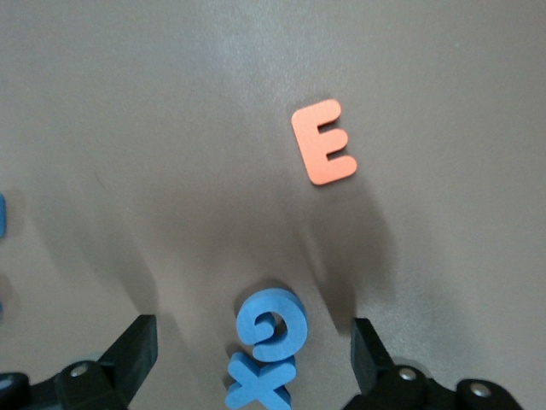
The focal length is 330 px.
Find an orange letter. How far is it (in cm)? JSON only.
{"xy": [316, 144], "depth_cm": 13.6}
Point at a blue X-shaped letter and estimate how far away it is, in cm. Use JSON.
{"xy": [262, 384], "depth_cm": 15.4}
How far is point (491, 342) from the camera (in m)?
0.15
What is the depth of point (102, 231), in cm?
15.5
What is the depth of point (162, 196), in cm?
15.0
